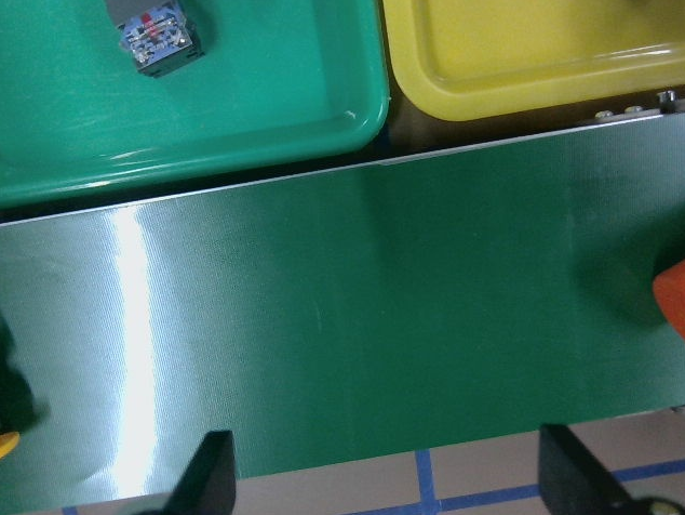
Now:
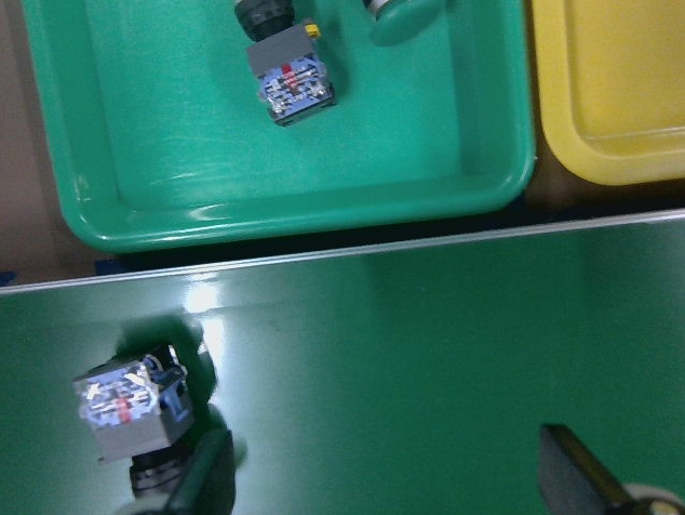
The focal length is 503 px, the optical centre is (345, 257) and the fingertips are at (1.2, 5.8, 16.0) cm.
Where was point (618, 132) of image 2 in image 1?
[464, 72]
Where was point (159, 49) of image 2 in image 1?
[25, 2]
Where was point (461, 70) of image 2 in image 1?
[322, 17]
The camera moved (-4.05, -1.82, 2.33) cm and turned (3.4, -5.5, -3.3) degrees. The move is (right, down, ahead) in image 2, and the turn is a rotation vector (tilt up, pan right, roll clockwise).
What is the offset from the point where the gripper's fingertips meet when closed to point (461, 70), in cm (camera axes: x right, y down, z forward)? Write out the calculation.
In image 1: (322, 17)
Lens distortion: small
Corrected for the turn = (322, 17) rotated by (-3.4, 5.5, 3.3) degrees = (383, 53)
Disparity in x = 383 − 461 = -78 px
Pixels from centre = 383 − 345 = 38 px
Depth = (focal length × move right − pixels from centre × move ahead) ÷ disparity = (503 × (-4.05) − 38 × 2.33) ÷ (-78) = (-2037.15 − 88.54) ÷ (-78) = -2125.69 ÷ (-78) = 27.3 cm
Right of the camera = (x − centre x) × depth ÷ focal length = (461 − 345) × 27.3 ÷ 503 = 6.3 cm
Down from the camera = (y − centre y) × depth ÷ focal length = (70 − 257) × 27.3 ÷ 503 = -10.1 cm
From the fingertips = (right, down, depth) − fingertips = (6.3, -10.1, 27.3) − (1.2, 5.8, 16.0) = (5.1, -15.9, 11.3) cm
Would the fingertips close on that exact spot? no
